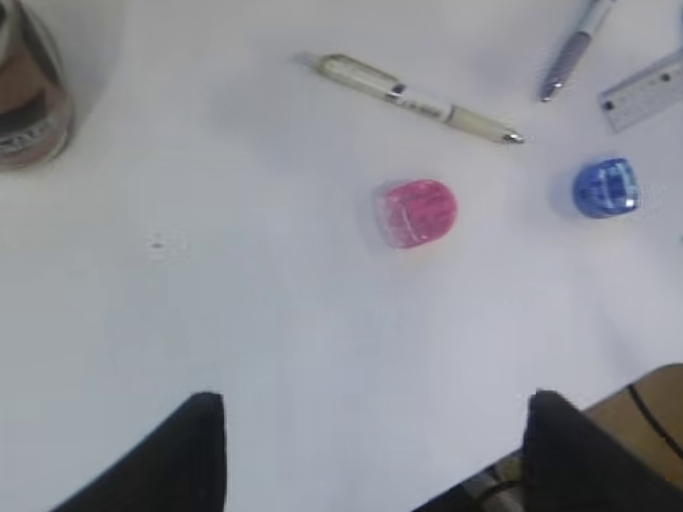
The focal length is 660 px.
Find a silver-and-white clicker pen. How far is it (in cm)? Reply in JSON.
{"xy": [346, 70], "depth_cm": 38.5}
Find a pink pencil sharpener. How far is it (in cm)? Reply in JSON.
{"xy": [419, 211], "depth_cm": 38.4}
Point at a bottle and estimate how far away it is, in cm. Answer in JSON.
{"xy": [2, 103], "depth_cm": 24.8}
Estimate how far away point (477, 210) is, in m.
0.414
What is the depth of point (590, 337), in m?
0.433
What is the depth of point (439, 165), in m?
0.408
